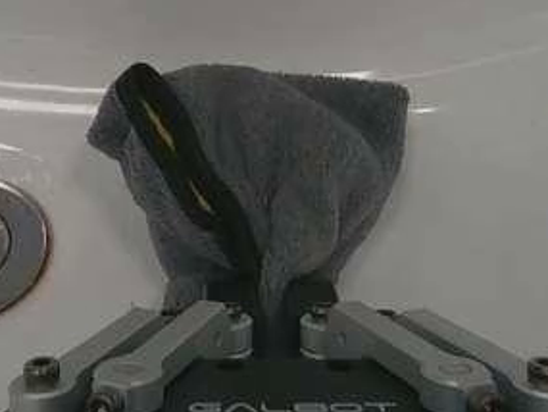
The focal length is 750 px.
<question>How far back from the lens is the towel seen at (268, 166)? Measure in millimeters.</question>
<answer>196</answer>
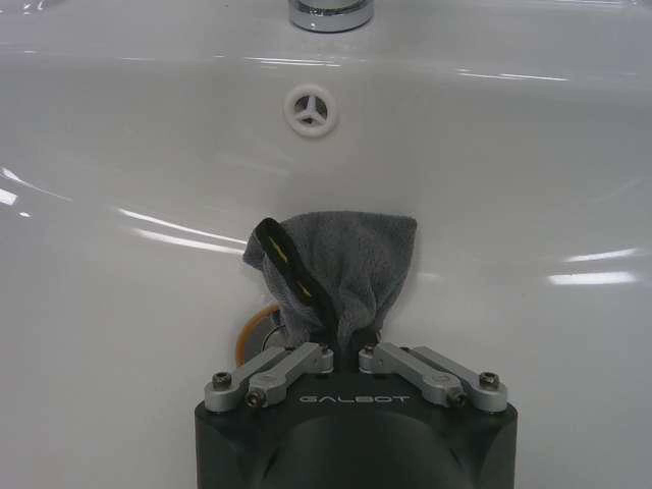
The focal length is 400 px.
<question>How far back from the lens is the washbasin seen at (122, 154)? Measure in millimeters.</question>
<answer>246</answer>
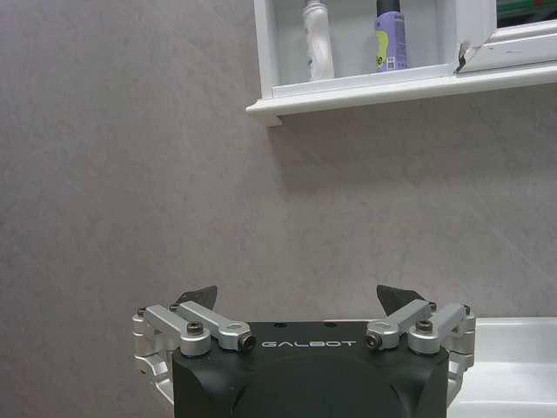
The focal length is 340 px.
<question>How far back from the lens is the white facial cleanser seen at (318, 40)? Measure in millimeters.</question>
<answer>520</answer>
